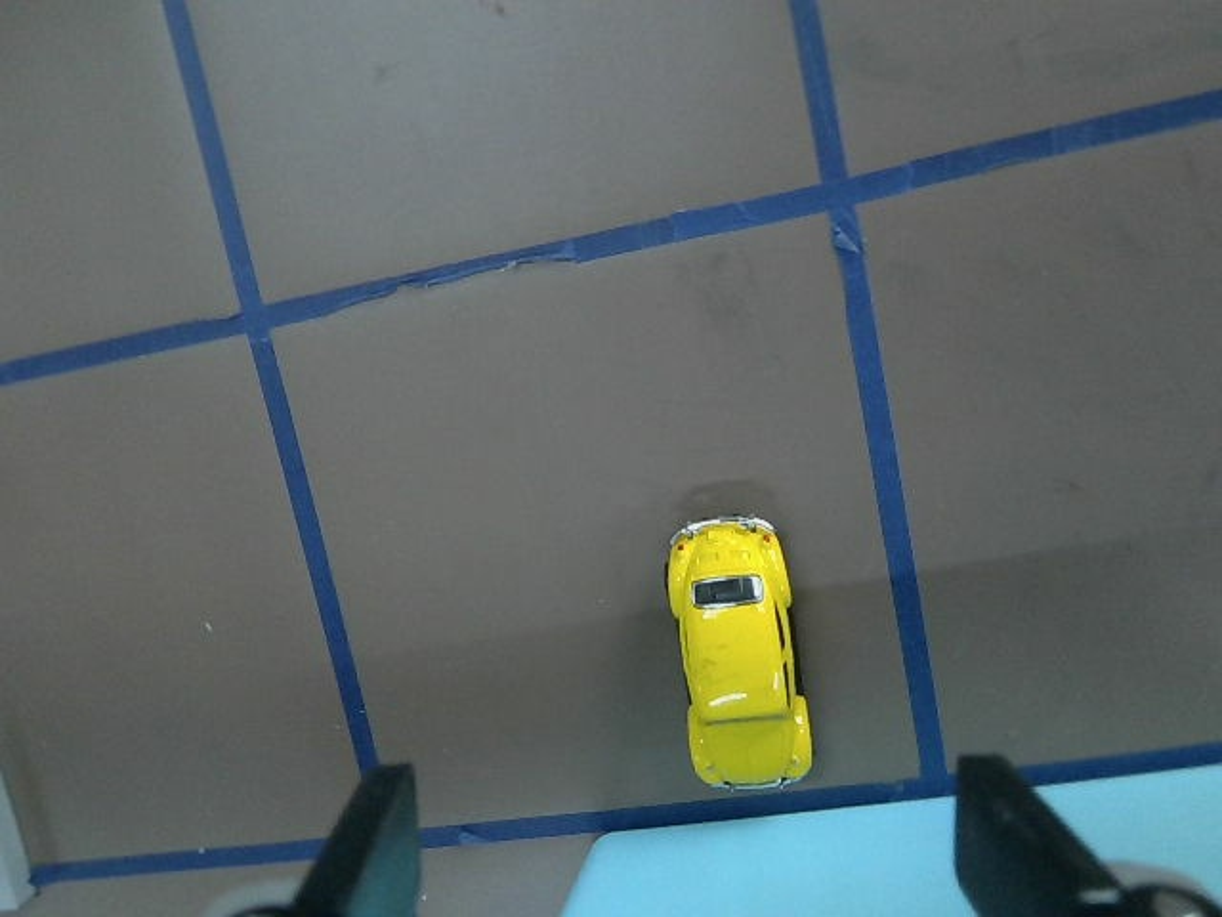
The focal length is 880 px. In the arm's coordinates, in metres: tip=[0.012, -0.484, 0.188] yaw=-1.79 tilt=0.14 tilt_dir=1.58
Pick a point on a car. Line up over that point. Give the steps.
Car: at (728, 577)
Spot straight below the gripper: (713, 554)
Offset right in the picture ~ 0.006 m
Offset up in the picture ~ -0.008 m
Picture right, in the arm's axes = (cos(yaw), sin(yaw)) = (cos(-1.79), sin(-1.79)) = (-0.217, -0.976)
Picture up, in the arm's axes = (-sin(yaw), cos(yaw)) = (0.976, -0.217)
Move = offset right * picture right + offset up * picture up = 0.006 * (-0.217, -0.976) + (-0.008) * (0.976, -0.217) = (-0.009, -0.004) m
Goal = tip + move = (0.012, -0.484) + (-0.009, -0.004) = (0.003, -0.488) m
Distance to move = sqrt((-0.009)**2 + (-0.004)**2) = 0.010 m
Lined up to begin with (within 0.02 m)? 0.010 < 0.02, so yes
